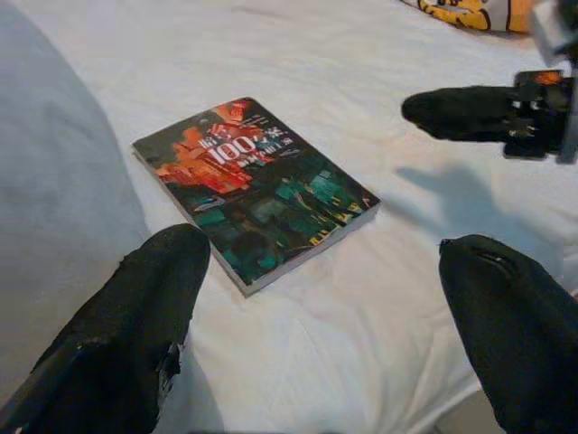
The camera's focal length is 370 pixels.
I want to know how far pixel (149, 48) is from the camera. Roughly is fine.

around 20 inches

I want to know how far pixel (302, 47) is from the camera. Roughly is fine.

around 22 inches

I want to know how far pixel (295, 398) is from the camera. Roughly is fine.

around 10 inches

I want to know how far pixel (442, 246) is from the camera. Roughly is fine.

around 4 inches

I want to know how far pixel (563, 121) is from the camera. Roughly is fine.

around 9 inches

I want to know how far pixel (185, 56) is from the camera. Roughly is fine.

around 20 inches

